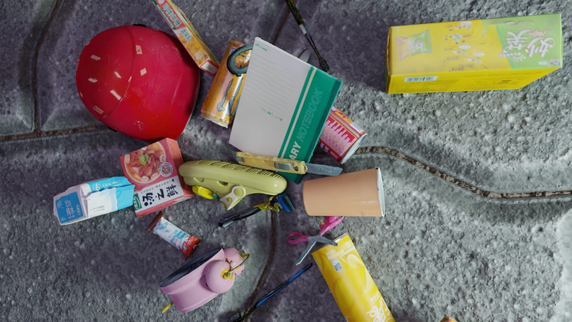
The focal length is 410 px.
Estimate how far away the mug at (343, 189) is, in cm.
66.3
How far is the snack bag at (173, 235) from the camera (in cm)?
75.1
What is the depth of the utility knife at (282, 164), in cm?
69.2
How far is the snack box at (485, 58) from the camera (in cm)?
59.1
